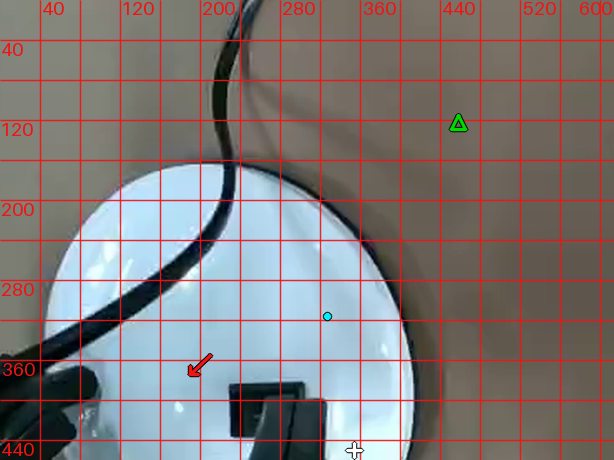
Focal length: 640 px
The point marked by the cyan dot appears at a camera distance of 0.199 m.
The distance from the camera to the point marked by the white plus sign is 0.197 m.
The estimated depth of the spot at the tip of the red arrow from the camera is 0.218 m.
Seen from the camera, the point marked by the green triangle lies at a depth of 0.192 m.
